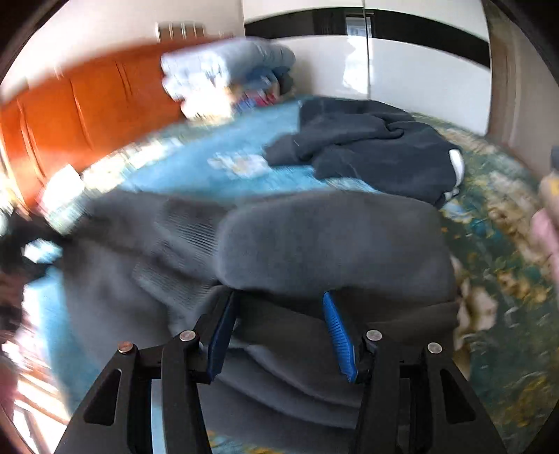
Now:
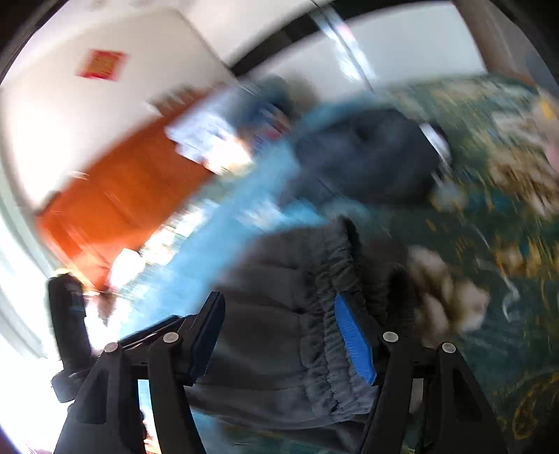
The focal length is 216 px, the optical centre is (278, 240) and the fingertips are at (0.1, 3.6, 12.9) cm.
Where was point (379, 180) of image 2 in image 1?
[397, 175]
